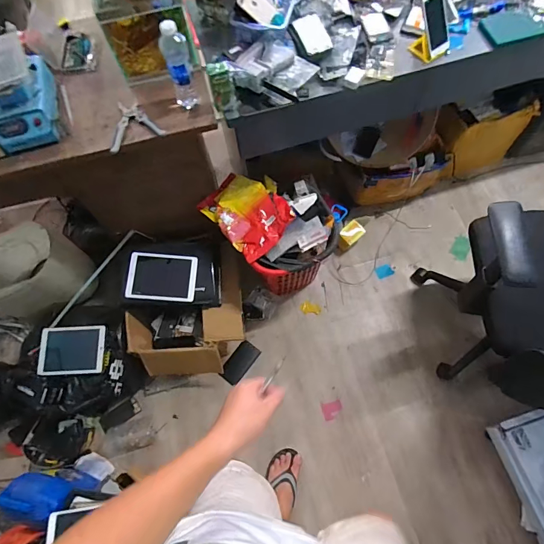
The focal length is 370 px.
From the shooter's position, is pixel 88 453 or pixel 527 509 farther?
pixel 88 453

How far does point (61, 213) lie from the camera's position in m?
1.657

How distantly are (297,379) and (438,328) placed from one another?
1.942 feet

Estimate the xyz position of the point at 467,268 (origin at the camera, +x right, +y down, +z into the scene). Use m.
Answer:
(0.773, -0.016, 1.454)

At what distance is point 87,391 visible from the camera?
4.308 feet

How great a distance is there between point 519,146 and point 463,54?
0.825 meters

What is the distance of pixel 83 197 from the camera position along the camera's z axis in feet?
3.872

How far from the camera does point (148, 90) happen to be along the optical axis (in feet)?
3.509

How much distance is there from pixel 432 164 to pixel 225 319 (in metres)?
1.023

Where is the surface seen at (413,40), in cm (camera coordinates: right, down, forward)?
(40.5, -66.3, 105.1)

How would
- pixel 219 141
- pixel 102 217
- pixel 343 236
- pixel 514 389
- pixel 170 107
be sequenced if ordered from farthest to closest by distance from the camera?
1. pixel 219 141
2. pixel 343 236
3. pixel 102 217
4. pixel 514 389
5. pixel 170 107

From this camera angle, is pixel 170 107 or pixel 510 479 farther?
pixel 510 479

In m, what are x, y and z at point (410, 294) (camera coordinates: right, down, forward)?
(0.570, 0.093, 1.511)

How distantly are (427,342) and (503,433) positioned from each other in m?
0.376

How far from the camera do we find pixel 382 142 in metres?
1.438

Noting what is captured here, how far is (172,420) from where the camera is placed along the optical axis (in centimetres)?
139.6

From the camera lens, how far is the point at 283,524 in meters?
0.578

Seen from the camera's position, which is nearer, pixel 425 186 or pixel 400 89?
pixel 400 89

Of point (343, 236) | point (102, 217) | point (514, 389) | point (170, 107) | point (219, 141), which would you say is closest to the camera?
point (170, 107)

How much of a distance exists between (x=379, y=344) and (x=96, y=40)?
1.390 metres

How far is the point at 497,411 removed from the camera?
132.1cm

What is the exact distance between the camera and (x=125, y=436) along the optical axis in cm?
130.3

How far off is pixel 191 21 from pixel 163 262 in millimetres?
761
